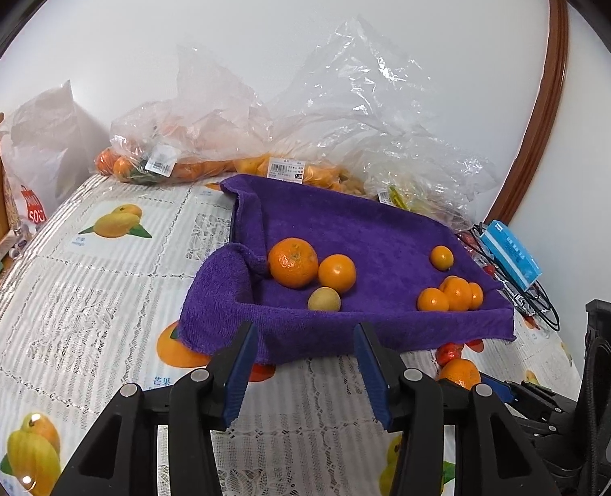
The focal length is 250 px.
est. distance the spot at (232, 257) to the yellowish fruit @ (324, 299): 7 cm.
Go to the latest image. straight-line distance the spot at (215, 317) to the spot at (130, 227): 16 cm.
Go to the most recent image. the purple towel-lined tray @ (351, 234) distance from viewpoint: 31 cm.
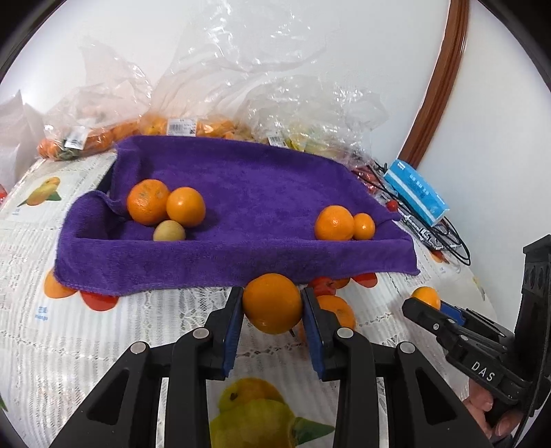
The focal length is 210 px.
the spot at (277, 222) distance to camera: 22 cm.
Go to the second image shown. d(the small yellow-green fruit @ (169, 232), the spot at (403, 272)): 26 cm.
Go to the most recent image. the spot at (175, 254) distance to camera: 12 cm.
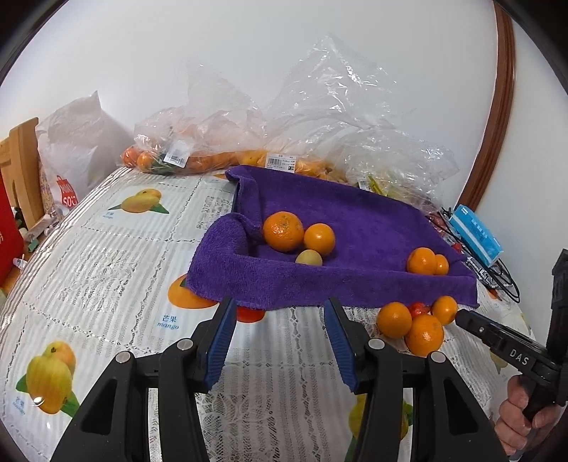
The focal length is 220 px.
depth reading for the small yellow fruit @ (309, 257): 20 cm.
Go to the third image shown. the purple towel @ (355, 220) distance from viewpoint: 32 cm.
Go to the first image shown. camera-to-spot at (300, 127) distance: 28 cm.
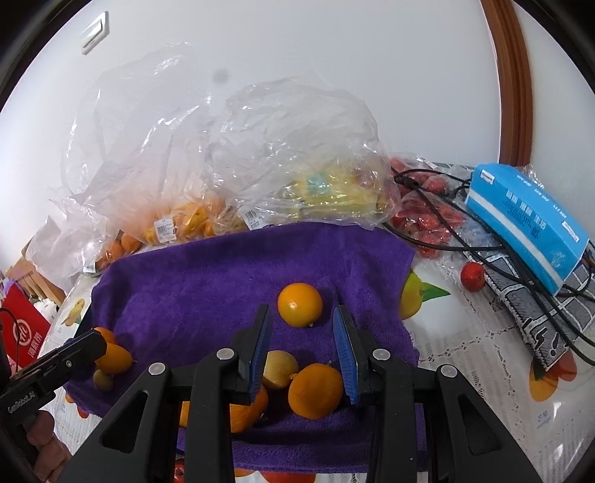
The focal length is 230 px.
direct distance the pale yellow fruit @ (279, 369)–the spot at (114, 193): 26 cm.
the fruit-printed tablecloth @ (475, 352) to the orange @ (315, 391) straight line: 12 cm.
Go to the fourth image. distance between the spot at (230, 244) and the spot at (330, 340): 15 cm.
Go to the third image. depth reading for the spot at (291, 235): 21 cm.
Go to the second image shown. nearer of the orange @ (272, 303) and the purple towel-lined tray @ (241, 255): The orange.
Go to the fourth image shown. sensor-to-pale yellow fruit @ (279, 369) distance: 13 cm.
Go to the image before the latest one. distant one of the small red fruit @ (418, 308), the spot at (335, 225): The spot at (335, 225).
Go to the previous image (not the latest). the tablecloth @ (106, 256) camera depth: 16 cm.
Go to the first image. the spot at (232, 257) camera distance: 17 cm.
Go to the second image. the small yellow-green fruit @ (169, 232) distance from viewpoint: 14 cm.
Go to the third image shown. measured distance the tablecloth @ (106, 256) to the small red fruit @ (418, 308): 32 cm.
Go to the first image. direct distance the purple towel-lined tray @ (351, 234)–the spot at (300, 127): 15 cm.
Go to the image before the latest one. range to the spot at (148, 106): 36 cm.
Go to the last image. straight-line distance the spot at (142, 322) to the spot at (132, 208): 15 cm.
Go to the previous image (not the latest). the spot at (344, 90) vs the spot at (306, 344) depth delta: 5 cm.
